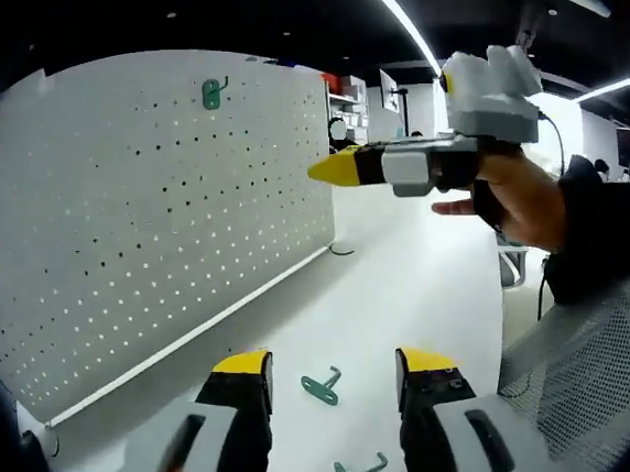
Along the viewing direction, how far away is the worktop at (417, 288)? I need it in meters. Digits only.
0.342
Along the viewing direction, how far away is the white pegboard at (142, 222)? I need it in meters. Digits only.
0.211
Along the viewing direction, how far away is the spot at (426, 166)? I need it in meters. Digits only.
0.129
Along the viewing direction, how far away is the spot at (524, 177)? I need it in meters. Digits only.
0.103
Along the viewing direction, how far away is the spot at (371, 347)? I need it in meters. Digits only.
0.250
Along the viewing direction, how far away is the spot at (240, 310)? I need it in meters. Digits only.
0.336
